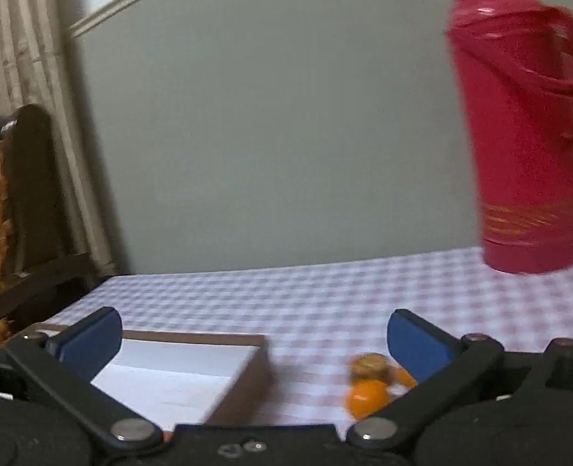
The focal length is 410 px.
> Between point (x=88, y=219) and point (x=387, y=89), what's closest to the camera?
point (x=387, y=89)
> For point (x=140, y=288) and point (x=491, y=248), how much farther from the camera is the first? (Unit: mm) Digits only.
233
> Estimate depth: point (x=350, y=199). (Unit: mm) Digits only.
615
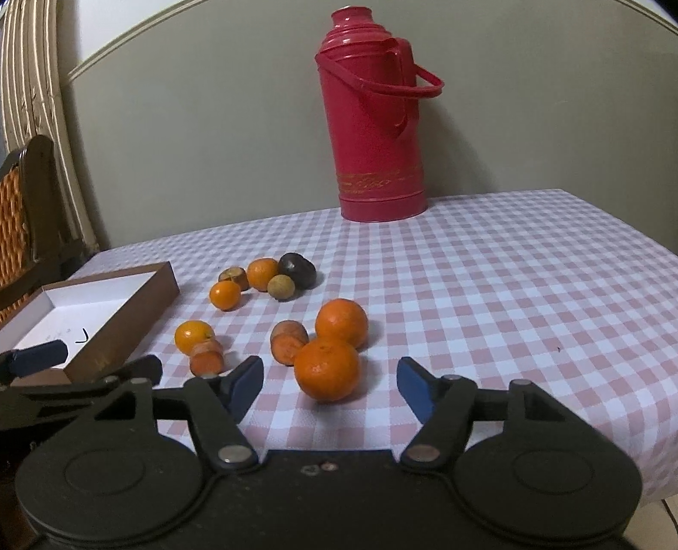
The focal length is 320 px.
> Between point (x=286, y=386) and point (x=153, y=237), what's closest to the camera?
point (x=286, y=386)
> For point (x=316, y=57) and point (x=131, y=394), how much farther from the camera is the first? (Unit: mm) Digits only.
336
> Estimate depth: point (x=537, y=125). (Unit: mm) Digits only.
510
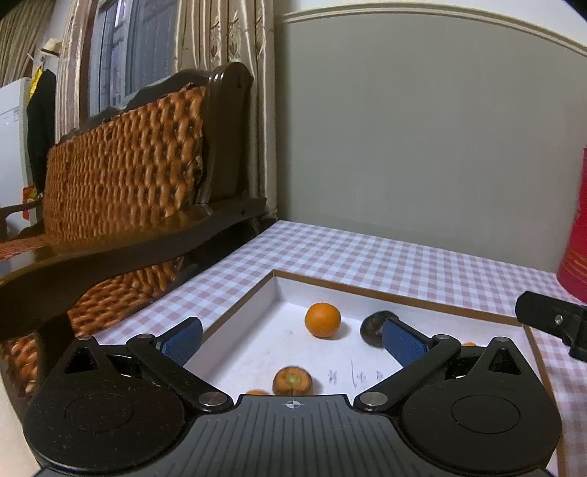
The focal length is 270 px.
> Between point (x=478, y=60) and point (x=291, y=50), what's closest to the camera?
point (x=478, y=60)
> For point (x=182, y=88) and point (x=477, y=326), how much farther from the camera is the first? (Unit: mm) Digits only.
313
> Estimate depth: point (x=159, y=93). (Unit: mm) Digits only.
615
